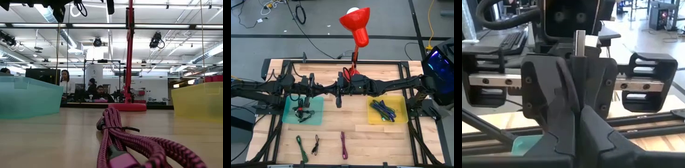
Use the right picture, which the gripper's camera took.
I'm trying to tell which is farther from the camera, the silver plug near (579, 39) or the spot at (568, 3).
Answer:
The spot at (568, 3), I'd say.
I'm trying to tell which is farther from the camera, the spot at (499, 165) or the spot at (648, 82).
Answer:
The spot at (648, 82), I'd say.
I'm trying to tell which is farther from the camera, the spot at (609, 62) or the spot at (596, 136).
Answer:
The spot at (609, 62), I'd say.
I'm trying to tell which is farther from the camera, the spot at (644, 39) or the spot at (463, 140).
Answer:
The spot at (644, 39), I'd say.
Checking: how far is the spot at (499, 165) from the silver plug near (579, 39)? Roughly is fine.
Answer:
Just about 9 cm.
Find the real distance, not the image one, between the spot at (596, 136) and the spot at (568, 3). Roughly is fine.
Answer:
That's roughly 12 cm.
